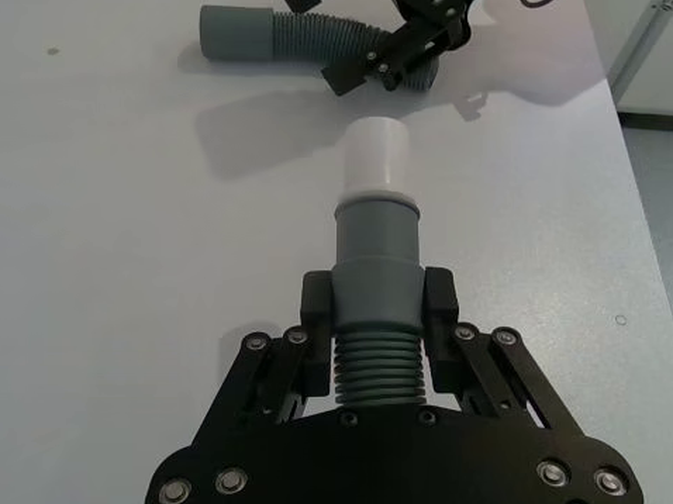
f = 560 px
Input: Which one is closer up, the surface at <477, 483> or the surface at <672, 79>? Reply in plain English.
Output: The surface at <477, 483> is in front.
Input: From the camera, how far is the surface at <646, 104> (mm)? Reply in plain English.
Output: It's roughly 1148 mm from the lens.
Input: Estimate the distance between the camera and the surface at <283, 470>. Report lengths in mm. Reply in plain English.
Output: The surface at <283, 470> sits about 108 mm away.
